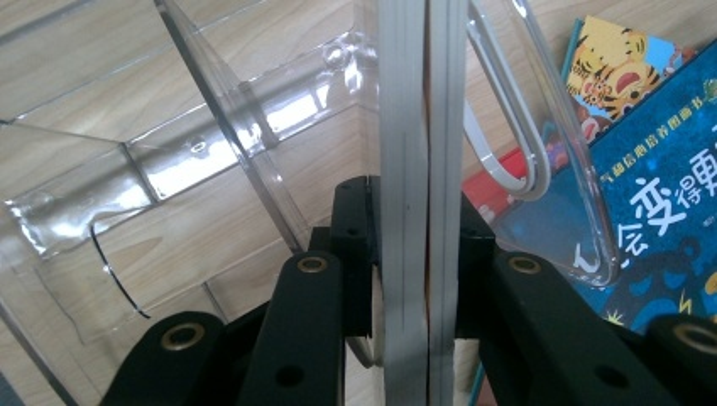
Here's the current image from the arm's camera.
**Question:** How far does the spot at pixel [418, 241] lie from the point of view of this shot?
**Answer:** 7.1 cm

**Question:** How far does the spot at pixel [437, 213] lie from the point of view of this shot?
**Answer:** 7.1 cm

**Question:** How far does the spot at pixel [112, 244] lie from the point of view of this shot?
**Answer:** 22.7 cm

**Question:** How far does the spot at pixel [364, 379] lie from the point of view of this shot?
**Answer:** 25.2 cm

**Question:** How far does the spot at pixel [311, 210] lie from the point of view of this shot?
**Answer:** 23.7 cm

